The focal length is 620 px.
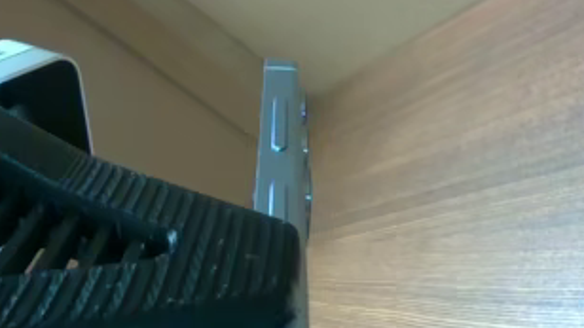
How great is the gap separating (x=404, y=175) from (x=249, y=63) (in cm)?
44.5

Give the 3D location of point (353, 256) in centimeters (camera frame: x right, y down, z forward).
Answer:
(5.4, 8.3, 54.2)

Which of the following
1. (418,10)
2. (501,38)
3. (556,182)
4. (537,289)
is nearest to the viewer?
(537,289)

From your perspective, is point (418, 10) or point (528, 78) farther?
point (418, 10)

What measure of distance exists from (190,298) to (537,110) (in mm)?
428

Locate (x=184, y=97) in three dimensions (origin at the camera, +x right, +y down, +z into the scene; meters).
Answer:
(-0.156, -0.094, 0.894)

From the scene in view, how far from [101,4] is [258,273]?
86.8cm

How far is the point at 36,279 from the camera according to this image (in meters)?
0.061

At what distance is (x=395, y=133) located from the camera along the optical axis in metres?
0.629

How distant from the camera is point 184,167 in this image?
876 mm

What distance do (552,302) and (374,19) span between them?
490 mm

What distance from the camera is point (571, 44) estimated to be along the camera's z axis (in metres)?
0.463

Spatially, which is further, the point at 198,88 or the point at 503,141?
the point at 198,88

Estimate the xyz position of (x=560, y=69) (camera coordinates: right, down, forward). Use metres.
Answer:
(0.192, -0.067, 0.454)

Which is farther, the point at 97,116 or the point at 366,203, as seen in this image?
the point at 97,116

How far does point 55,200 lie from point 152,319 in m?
0.025

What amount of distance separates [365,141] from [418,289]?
275mm

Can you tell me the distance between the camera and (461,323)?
37.2 centimetres

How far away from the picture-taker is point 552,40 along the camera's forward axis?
0.487m

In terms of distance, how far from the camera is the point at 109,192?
76 millimetres

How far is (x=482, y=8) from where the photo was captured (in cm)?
63.4

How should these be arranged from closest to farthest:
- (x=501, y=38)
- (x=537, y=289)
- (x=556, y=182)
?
(x=537, y=289) < (x=556, y=182) < (x=501, y=38)

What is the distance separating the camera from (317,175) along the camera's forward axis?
29.31 inches
